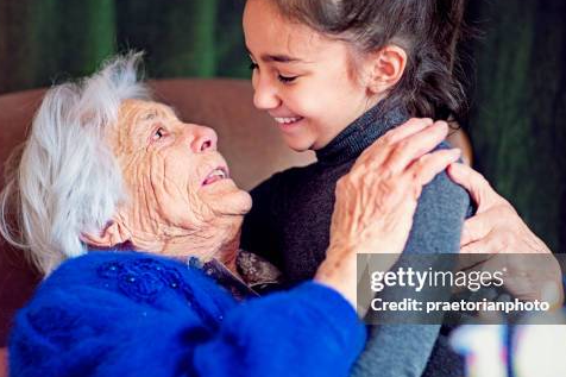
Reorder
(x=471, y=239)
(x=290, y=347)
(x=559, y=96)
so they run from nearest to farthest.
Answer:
(x=290, y=347) < (x=471, y=239) < (x=559, y=96)

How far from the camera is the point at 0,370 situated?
1.50m

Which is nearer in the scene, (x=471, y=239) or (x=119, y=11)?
(x=471, y=239)

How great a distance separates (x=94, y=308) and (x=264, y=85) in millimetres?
389

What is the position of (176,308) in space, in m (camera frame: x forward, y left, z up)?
(1.19, 0.14, -0.15)

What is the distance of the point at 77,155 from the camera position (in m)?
1.38

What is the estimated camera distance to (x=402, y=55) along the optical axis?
4.21ft

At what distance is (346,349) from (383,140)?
0.97 ft

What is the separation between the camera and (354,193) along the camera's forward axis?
1183mm

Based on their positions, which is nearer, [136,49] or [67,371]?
[67,371]

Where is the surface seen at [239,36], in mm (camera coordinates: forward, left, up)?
(2063, 95, 333)

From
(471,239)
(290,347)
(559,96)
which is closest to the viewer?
(290,347)

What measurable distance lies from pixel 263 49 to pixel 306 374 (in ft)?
1.51

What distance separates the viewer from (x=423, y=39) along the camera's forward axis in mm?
1346

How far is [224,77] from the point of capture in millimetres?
2040

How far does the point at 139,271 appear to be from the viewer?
4.03 feet

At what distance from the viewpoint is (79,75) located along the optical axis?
81.7 inches

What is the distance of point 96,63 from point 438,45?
912mm

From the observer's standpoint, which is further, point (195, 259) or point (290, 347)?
point (195, 259)

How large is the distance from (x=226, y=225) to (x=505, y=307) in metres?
0.42

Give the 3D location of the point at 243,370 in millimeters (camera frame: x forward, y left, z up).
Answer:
(1050, 45, -204)

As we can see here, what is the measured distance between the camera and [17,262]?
159cm

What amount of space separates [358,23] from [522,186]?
79cm
